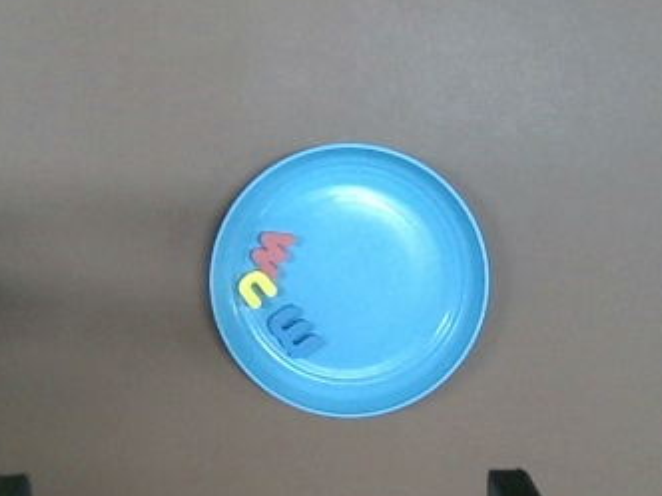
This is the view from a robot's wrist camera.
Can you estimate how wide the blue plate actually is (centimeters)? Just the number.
19.7
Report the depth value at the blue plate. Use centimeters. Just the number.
56.4
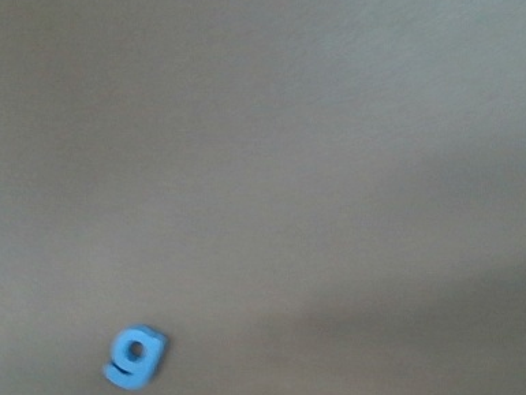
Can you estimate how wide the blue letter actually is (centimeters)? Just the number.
2.5
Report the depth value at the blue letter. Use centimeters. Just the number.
27.9
